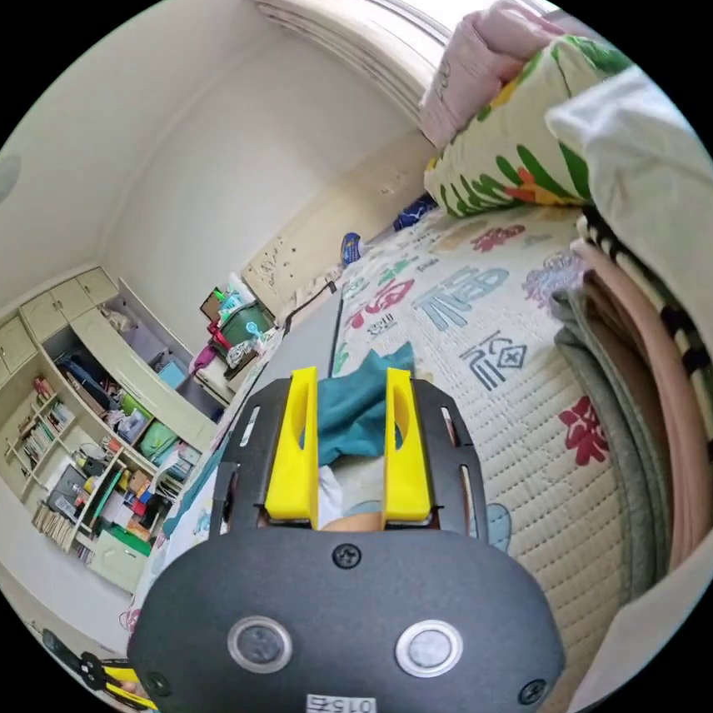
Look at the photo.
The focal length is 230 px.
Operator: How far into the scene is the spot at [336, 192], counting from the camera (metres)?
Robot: 2.848 metres.
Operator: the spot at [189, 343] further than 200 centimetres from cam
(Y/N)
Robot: Y.
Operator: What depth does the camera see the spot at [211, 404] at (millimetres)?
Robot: 3999 millimetres.
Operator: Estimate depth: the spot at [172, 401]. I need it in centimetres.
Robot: 326.8 centimetres.
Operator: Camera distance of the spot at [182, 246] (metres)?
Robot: 3.028 metres.
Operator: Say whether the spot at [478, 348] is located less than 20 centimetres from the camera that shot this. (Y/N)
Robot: N.
